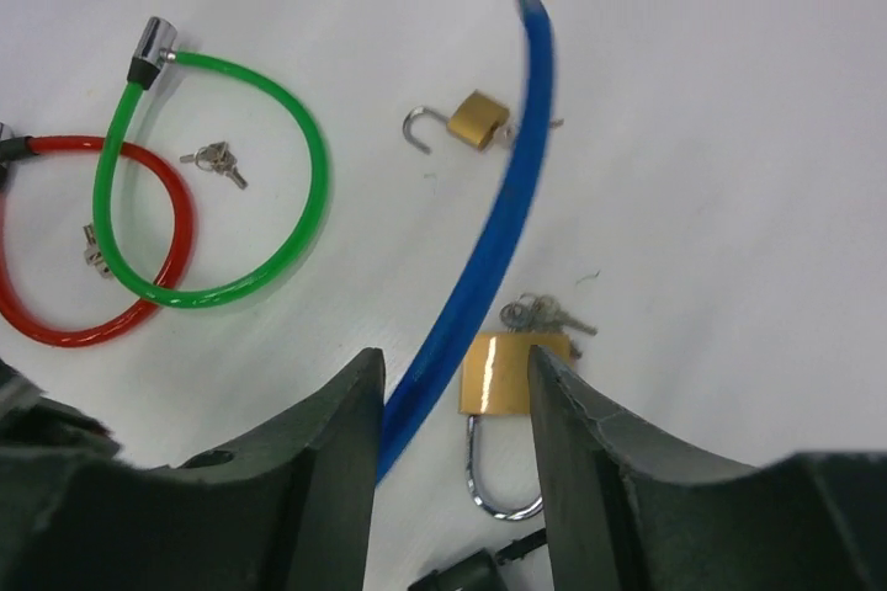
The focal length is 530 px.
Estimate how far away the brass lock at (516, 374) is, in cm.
32.1
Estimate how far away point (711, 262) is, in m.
0.337
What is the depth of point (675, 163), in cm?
36.0
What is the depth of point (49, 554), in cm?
3.3
